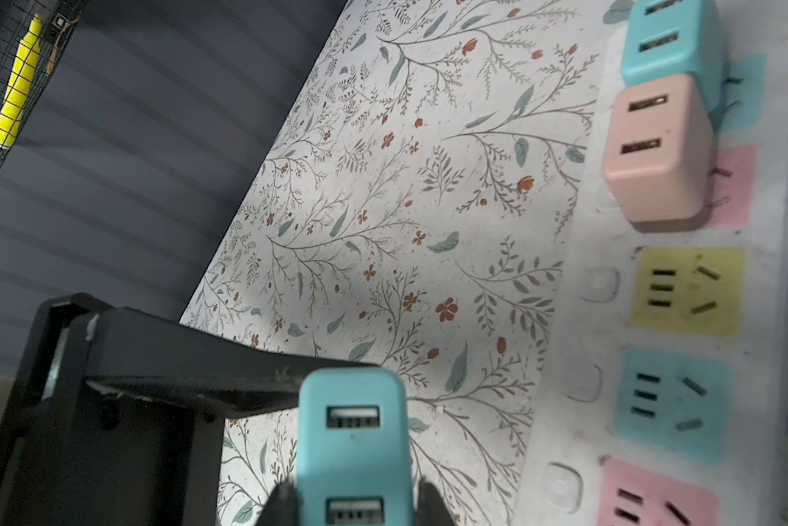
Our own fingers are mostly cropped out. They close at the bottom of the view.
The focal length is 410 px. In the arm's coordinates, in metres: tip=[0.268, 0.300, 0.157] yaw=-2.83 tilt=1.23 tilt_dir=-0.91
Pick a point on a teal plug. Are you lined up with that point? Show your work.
Teal plug: pixel (354, 459)
Spot straight below the gripper: (351, 504)
Error right in the image ≈ 0.008 m
Error up in the image ≈ 0.007 m
Image right, in the arm's axes = (cos(yaw), sin(yaw)) = (cos(-2.83), sin(-2.83)) = (-0.952, -0.307)
Image up, in the arm's axes = (-sin(yaw), cos(yaw)) = (0.307, -0.952)
Move = error right × image right + error up × image up = 0.008 × (-0.952, -0.307) + 0.007 × (0.307, -0.952) = (-0.005, -0.009) m
Target = tip + move = (0.268, 0.300) + (-0.005, -0.009) = (0.263, 0.291) m
Distance to move = √((-0.005)² + (-0.009)²) = 0.010 m
Lined up (within 0.02 m)? 0.010 < 0.02, so yes
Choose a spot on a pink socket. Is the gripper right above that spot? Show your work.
Pink socket: pixel (655, 523)
Spot straight below the gripper: (351, 504)
Error right in the image ≈ 0.035 m
Error up in the image ≈ 0.001 m
Image right, in the arm's axes = (cos(yaw), sin(yaw)) = (cos(-2.83), sin(-2.83)) = (-0.952, -0.307)
Image up, in the arm's axes = (-sin(yaw), cos(yaw)) = (0.307, -0.952)
Move = error right × image right + error up × image up = 0.035 × (-0.952, -0.307) + 0.001 × (0.307, -0.952) = (-0.033, -0.012) m
Target = tip + move = (0.268, 0.300) + (-0.033, -0.012) = (0.235, 0.288) m
Distance to move = √((-0.033)² + (-0.012)²) = 0.035 m
Lined up (within 0.02 m)? 0.035 ≥ 0.02, so no
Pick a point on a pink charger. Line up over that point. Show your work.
Pink charger: pixel (658, 147)
Spot straight below the gripper: (351, 504)
Error right in the image ≈ 0.086 m
Error up in the image ≈ 0.105 m
Image right, in the arm's axes = (cos(yaw), sin(yaw)) = (cos(-2.83), sin(-2.83)) = (-0.952, -0.307)
Image up, in the arm's axes = (-sin(yaw), cos(yaw)) = (0.307, -0.952)
Move = error right × image right + error up × image up = 0.086 × (-0.952, -0.307) + 0.105 × (0.307, -0.952) = (-0.050, -0.126) m
Target = tip + move = (0.268, 0.300) + (-0.050, -0.126) = (0.218, 0.174) m
Distance to move = √((-0.050)² + (-0.126)²) = 0.136 m
Lined up before moving (within 0.02 m)? 0.136 ≥ 0.02, so no
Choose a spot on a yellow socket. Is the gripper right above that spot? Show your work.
Yellow socket: pixel (687, 290)
Spot straight below the gripper: (351, 504)
Error right in the image ≈ 0.075 m
Error up in the image ≈ 0.073 m
Image right, in the arm's axes = (cos(yaw), sin(yaw)) = (cos(-2.83), sin(-2.83)) = (-0.952, -0.307)
Image up, in the arm's axes = (-sin(yaw), cos(yaw)) = (0.307, -0.952)
Move = error right × image right + error up × image up = 0.075 × (-0.952, -0.307) + 0.073 × (0.307, -0.952) = (-0.049, -0.093) m
Target = tip + move = (0.268, 0.300) + (-0.049, -0.093) = (0.219, 0.207) m
Distance to move = √((-0.049)² + (-0.093)²) = 0.105 m
Lined up (within 0.02 m)? 0.105 ≥ 0.02, so no
